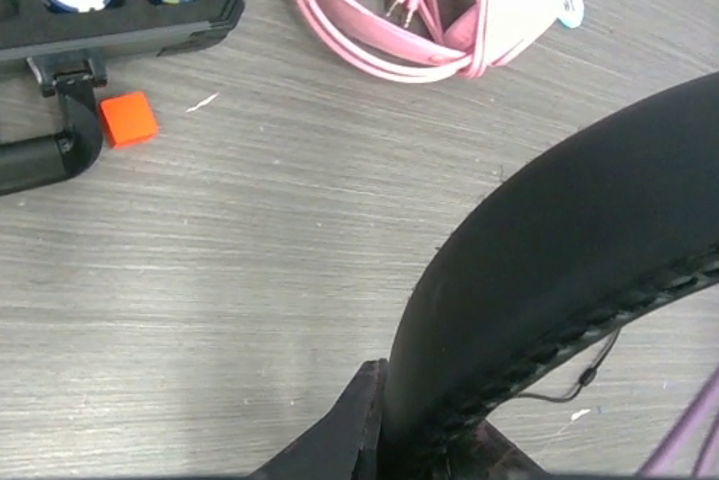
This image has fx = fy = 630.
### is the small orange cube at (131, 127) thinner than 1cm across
no

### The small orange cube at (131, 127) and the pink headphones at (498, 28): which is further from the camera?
pink headphones

